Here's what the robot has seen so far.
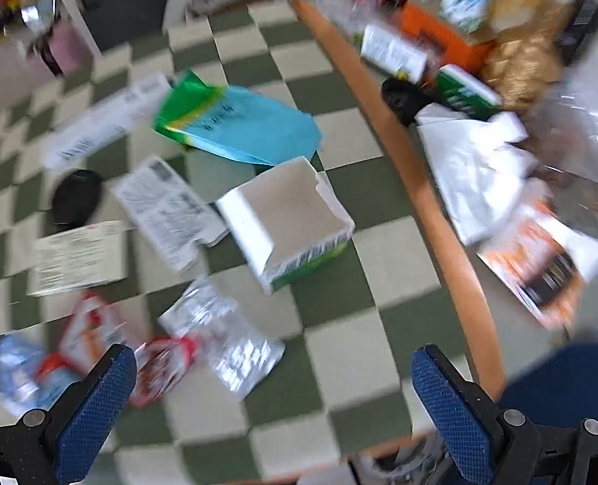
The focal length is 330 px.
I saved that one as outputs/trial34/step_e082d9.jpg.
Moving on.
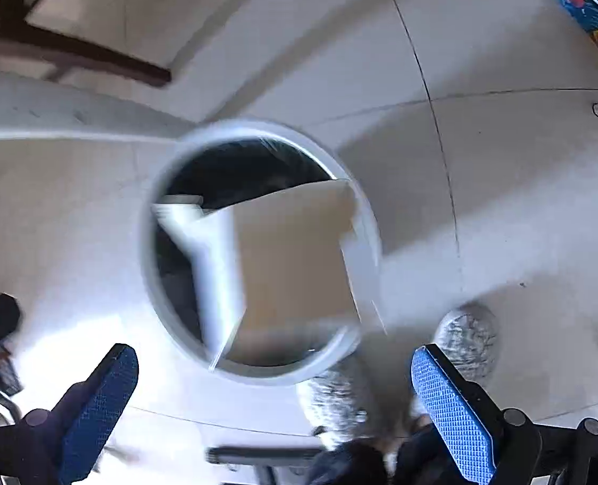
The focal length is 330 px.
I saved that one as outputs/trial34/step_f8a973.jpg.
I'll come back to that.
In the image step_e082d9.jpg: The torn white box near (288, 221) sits 248 millimetres from the camera.
